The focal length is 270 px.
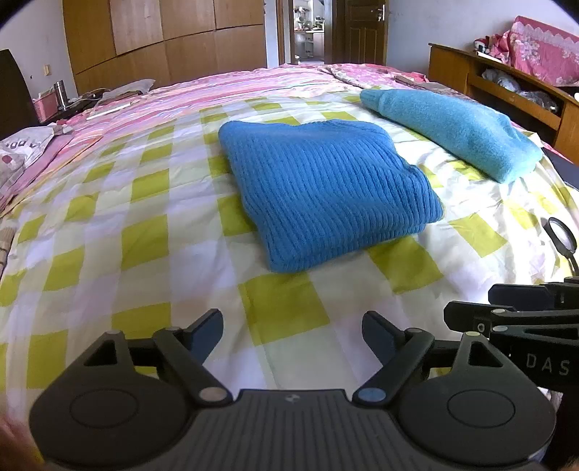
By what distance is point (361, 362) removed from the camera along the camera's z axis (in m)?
0.164

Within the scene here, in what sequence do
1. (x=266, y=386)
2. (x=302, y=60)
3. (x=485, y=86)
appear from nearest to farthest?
(x=266, y=386) → (x=485, y=86) → (x=302, y=60)

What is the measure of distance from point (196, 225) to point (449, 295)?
0.242 m

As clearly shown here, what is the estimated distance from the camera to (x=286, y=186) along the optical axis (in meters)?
0.217

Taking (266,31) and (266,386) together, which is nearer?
(266,386)

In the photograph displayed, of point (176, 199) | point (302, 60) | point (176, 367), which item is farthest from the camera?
point (302, 60)

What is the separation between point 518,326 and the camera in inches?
3.41

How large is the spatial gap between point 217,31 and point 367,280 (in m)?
2.392

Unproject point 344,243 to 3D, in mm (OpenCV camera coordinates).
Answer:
(40, -6, 206)

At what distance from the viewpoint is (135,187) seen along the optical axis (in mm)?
317

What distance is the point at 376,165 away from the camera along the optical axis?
0.758 ft

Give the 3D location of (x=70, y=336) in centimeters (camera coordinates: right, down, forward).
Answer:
(-19.4, 7.4, 16.8)

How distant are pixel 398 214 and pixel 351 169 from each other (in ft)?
0.187

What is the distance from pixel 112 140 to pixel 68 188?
260 mm

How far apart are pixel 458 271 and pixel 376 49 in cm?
278.3

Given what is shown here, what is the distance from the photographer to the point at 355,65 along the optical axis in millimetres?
1161

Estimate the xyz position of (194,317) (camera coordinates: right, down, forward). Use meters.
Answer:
(-0.073, 0.049, 0.188)

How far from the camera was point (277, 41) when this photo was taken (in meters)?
2.077

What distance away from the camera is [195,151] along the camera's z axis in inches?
14.83

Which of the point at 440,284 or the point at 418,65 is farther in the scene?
the point at 418,65

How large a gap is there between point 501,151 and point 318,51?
5850mm

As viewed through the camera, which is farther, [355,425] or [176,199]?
[176,199]

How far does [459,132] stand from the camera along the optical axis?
33.0cm
